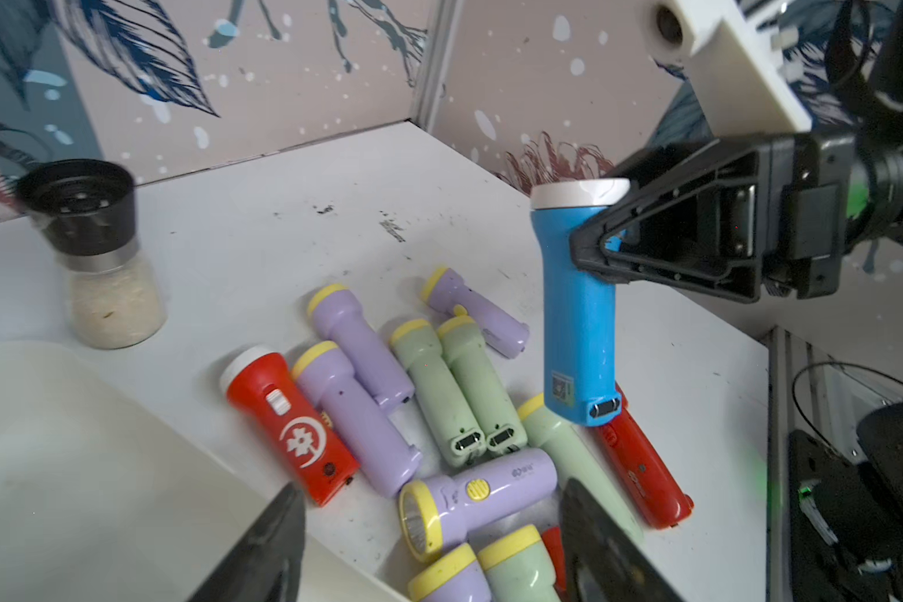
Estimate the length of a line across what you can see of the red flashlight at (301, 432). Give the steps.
Real size: about 11.7 cm
Endpoints: (237, 356), (345, 484)
Apparent size = sqrt((345 - 237)^2 + (484 - 356)^2) = 167 px
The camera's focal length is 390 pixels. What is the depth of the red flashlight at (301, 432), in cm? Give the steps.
Distance = focal length * real size / apparent size = 390 * 11.7 / 167 = 27.3 cm
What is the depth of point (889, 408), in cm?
32.2
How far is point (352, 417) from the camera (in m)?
0.293
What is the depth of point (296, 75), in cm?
59.4
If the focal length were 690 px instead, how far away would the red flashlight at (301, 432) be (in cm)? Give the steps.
Distance = focal length * real size / apparent size = 690 * 11.7 / 167 = 48.3 cm
